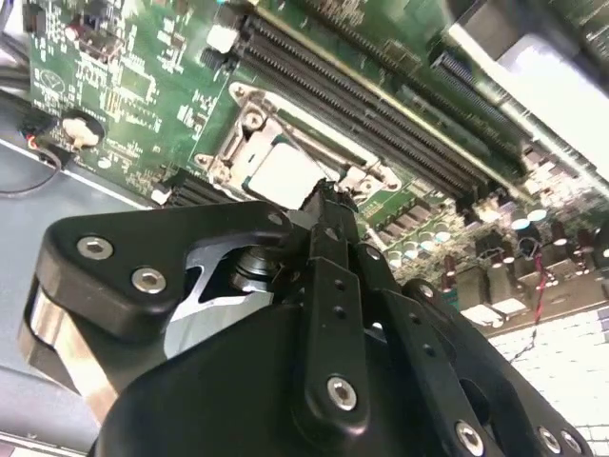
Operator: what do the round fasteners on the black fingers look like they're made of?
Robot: They look like metal.
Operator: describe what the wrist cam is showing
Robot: A black multi-fingered robotic hand is reaching over a green circuit board with long dark slots and a square silvery part in a metal frame.
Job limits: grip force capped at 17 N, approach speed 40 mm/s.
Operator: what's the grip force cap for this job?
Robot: The grip force is capped at 17 N.
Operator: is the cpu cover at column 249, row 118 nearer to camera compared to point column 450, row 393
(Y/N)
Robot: N
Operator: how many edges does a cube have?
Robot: 12 edges
